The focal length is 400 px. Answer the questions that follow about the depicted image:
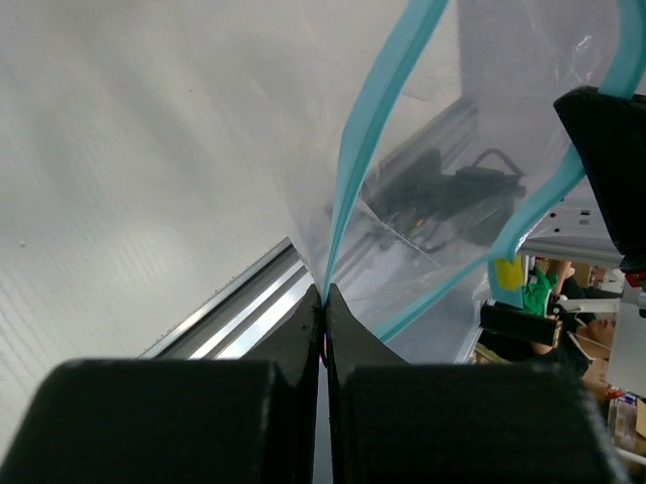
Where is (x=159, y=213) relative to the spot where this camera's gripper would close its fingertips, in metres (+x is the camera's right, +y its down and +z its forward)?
(-0.109, -0.036, 0.115)

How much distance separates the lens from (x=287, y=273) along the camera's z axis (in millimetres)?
383

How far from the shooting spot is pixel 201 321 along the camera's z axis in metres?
0.31

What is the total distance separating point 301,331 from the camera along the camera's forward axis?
0.318 feet

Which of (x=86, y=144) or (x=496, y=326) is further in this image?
(x=496, y=326)

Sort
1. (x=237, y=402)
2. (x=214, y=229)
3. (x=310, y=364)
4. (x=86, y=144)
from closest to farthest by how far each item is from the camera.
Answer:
(x=237, y=402), (x=310, y=364), (x=86, y=144), (x=214, y=229)

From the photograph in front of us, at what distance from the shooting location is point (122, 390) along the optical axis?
0.106 ft

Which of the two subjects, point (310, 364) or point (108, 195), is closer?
point (310, 364)

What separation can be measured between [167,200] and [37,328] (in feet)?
0.35

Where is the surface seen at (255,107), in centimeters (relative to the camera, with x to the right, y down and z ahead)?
(-5.6, -10.9, 31.8)

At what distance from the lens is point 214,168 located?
296 millimetres

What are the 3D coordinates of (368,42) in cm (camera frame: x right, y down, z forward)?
(4.8, -21.3, 41.9)

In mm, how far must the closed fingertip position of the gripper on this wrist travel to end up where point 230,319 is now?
204

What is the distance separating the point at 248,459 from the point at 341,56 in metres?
0.41

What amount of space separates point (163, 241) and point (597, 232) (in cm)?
75.3

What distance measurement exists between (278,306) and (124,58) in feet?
0.78

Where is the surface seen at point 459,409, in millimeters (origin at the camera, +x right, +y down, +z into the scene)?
(11, 14, 31)

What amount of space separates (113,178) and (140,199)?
2.1 cm

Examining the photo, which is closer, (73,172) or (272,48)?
(73,172)

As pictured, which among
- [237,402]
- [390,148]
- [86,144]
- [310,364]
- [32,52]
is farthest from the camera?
[390,148]

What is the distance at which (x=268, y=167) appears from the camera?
34.1 centimetres

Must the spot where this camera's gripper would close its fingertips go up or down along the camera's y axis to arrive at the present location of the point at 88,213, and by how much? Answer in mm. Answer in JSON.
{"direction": "up", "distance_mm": 34}

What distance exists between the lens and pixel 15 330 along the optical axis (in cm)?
20.5

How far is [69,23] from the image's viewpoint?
8.10 inches

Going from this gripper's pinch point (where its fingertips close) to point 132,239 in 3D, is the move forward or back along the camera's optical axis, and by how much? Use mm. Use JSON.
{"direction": "forward", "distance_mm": 102}

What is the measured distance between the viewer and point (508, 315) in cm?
97.6

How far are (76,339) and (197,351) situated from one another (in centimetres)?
9.5
